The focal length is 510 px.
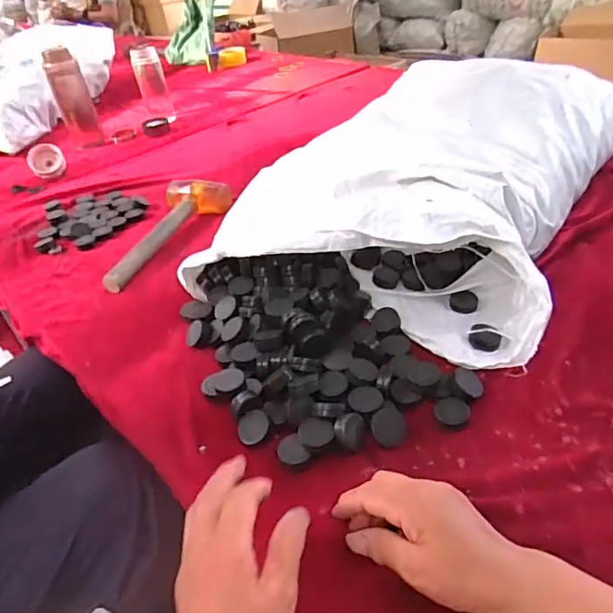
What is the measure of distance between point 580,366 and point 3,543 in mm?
611

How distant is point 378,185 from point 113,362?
0.401 meters

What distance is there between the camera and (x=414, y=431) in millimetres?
492

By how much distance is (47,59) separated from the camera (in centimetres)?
115.5

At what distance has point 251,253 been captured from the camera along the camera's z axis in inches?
23.74

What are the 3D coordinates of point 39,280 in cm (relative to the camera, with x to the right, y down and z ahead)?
(-41.3, -4.1, 80.5)

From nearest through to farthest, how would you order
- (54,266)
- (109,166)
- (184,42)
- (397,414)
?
(397,414), (54,266), (109,166), (184,42)

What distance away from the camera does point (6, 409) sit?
2.322 ft

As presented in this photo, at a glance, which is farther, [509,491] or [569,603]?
[509,491]

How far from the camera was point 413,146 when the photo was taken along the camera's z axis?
0.809 m

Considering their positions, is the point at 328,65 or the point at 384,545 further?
the point at 328,65

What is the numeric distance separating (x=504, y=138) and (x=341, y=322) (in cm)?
39.0

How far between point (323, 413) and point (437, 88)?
0.661 meters

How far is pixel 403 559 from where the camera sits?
35.8 centimetres

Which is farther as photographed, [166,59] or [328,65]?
[166,59]

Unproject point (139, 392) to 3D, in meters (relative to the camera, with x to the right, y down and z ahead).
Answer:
(-0.185, 0.095, 0.581)

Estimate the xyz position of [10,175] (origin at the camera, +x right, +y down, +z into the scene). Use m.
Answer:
(-0.688, -0.306, 1.201)

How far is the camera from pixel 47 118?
1361mm

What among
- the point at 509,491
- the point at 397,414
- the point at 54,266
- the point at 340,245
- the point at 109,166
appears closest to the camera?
the point at 509,491

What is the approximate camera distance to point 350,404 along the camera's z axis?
504mm

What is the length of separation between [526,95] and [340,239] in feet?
1.467

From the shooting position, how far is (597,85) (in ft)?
2.695

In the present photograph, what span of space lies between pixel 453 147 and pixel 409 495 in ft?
1.874
